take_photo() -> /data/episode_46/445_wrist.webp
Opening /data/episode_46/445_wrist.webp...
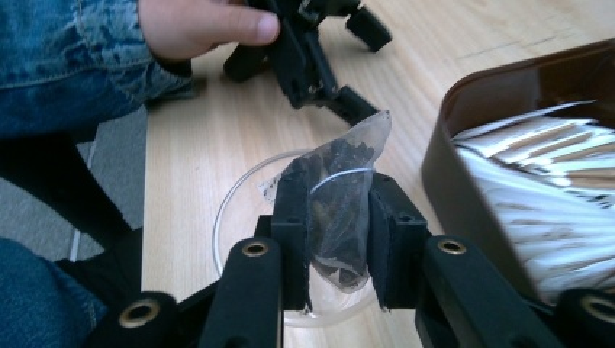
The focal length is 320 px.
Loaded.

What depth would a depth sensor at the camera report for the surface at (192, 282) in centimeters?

20.8

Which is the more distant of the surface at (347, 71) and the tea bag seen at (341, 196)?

surface at (347, 71)

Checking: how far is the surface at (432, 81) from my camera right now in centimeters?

27.2

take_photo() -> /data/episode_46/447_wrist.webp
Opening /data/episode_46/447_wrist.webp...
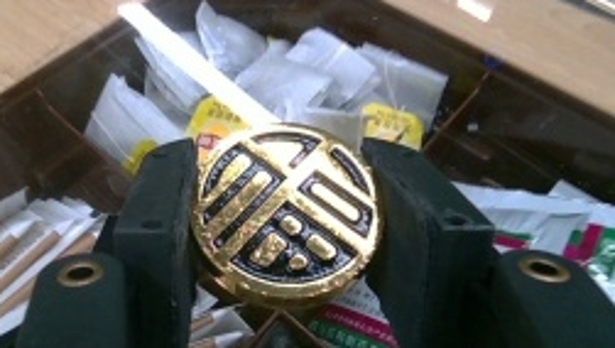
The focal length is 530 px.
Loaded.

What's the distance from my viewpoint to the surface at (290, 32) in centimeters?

25.2

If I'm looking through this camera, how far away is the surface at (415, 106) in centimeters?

22.7

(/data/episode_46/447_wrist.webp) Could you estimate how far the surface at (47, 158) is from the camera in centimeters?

20.7

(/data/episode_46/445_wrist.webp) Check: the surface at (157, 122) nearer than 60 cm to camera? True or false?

true

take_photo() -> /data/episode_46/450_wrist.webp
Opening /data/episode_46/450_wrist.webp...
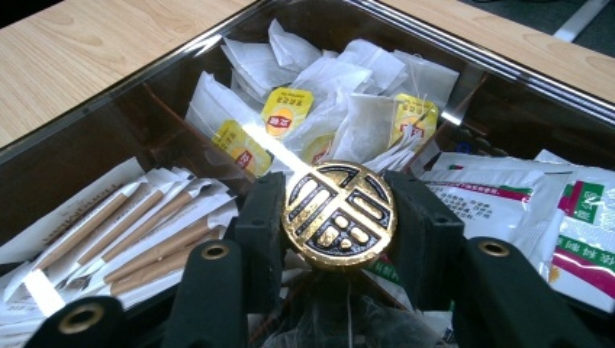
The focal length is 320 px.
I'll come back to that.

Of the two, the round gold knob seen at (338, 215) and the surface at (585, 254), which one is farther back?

surface at (585, 254)

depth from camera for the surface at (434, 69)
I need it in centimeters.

17.1

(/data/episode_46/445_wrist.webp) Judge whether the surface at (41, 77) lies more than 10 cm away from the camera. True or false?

true

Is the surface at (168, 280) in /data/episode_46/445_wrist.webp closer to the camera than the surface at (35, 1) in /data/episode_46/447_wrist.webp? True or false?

true

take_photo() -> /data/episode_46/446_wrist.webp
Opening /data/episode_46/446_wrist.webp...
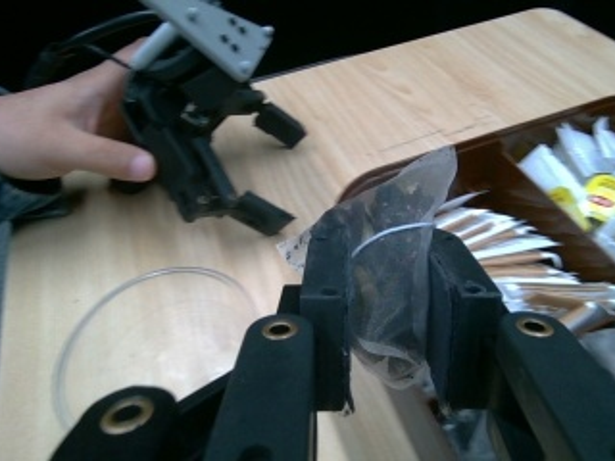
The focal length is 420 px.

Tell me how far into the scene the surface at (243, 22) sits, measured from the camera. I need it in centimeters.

24.2

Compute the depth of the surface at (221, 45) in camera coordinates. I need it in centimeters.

22.9

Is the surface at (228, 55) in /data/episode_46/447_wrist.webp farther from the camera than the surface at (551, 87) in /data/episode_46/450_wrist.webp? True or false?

true

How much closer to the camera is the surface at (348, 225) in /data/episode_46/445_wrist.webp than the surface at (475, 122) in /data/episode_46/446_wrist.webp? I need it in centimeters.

26.7

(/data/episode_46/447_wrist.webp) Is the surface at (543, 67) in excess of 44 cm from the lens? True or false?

false

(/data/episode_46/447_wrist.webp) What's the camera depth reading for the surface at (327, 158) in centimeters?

9.6

